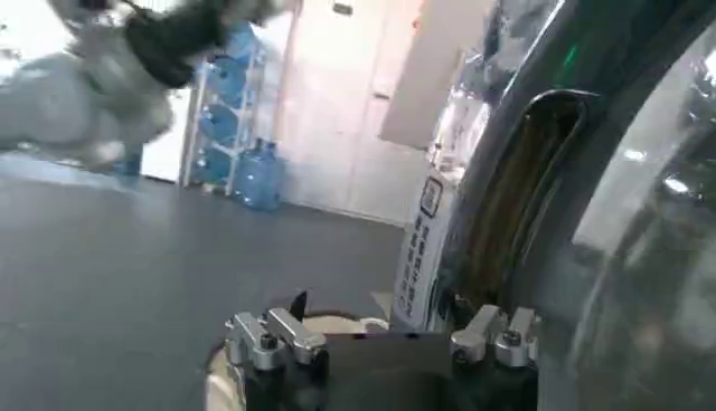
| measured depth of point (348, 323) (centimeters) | 86 |
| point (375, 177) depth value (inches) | 136 |
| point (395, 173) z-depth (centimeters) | 347 |
